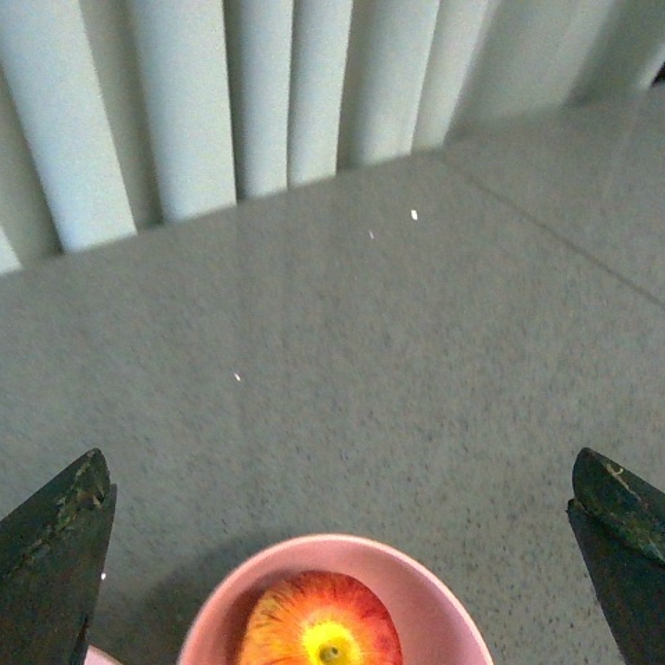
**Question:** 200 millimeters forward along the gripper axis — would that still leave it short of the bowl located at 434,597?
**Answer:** no

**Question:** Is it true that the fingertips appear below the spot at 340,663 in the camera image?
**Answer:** no

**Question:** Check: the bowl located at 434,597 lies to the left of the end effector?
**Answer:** no

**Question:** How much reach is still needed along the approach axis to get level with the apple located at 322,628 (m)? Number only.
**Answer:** 0.058

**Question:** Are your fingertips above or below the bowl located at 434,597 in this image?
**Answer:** above

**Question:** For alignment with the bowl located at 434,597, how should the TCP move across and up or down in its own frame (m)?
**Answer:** right 0.057 and down 0.145

